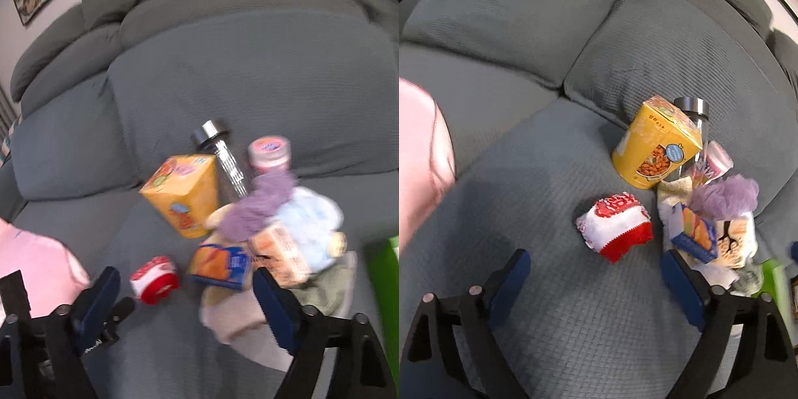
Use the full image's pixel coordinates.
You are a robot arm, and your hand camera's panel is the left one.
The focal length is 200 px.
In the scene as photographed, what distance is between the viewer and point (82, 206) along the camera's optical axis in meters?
0.56

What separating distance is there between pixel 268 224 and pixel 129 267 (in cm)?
27.0

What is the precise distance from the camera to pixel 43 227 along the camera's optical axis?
1.798 feet

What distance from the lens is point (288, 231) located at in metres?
0.21

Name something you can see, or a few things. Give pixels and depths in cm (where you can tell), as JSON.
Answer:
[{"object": "metal cap", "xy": [210, 132], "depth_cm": 34.0}, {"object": "light blue soft toy", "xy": [315, 220], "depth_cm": 20.1}, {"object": "pink-lidded jar", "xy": [270, 152], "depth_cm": 31.4}, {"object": "purple mesh puff", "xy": [256, 204]}]

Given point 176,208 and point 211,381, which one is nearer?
point 211,381

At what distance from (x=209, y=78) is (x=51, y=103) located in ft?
1.97

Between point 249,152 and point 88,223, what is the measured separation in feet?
1.45

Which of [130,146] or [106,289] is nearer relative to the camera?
[106,289]

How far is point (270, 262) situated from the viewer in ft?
0.69

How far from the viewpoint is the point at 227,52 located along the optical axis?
0.973ft

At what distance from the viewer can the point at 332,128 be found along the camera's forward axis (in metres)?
0.29

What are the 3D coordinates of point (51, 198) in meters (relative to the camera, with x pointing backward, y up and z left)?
(-0.598, 0.011, 0.541)

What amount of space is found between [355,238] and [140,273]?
1.116ft

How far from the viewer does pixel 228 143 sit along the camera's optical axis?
334 mm

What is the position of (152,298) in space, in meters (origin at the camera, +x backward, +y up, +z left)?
(-0.254, -0.139, 0.064)

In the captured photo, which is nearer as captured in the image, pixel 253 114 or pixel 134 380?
pixel 134 380

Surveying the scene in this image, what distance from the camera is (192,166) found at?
0.33 meters
